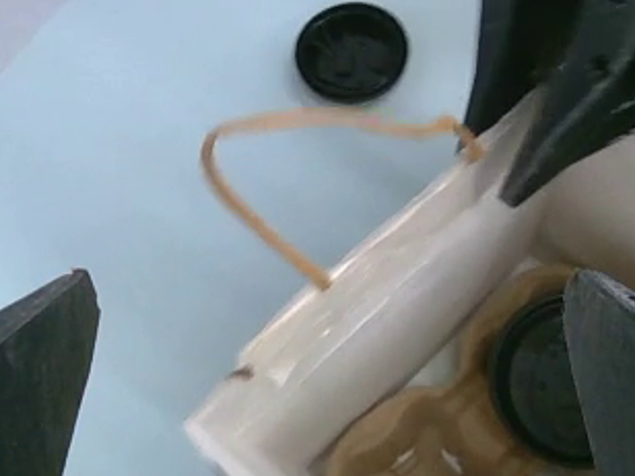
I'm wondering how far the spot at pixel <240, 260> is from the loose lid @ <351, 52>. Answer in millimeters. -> 188 millimeters.
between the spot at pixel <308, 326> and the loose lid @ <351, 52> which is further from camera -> The loose lid @ <351, 52>.
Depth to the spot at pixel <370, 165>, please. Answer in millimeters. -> 606 millimeters.
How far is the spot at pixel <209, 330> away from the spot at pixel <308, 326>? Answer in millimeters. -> 274 millimeters.
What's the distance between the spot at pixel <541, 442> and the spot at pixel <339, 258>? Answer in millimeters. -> 223 millimeters.
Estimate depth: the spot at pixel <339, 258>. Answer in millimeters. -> 586 millimeters.
